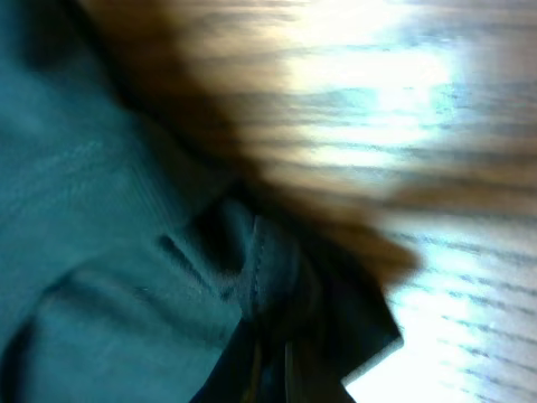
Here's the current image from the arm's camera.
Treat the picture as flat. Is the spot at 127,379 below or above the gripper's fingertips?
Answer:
below
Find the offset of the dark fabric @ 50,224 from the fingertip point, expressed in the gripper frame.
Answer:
3.0 in left / 0.5 in up / 1.5 in forward
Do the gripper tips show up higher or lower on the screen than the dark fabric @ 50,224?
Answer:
lower
